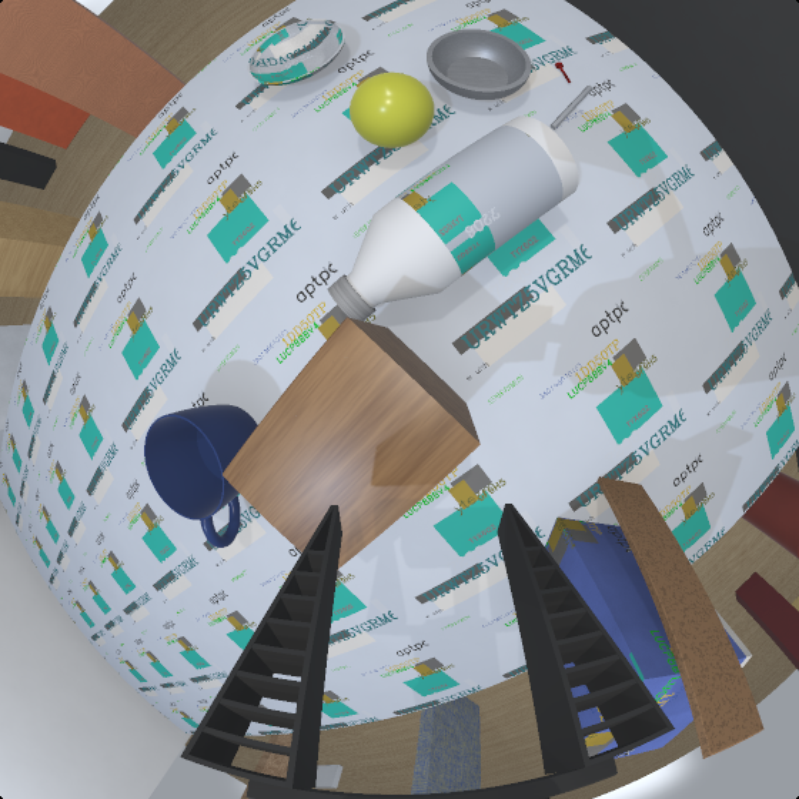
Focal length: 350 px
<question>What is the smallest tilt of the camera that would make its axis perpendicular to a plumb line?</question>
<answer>78 degrees</answer>
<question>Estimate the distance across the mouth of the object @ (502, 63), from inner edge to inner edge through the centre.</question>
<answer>72 millimeters</answer>
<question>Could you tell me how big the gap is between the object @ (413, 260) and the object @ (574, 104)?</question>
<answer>47 millimeters</answer>
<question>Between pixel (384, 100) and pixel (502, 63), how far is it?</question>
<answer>133 millimeters</answer>
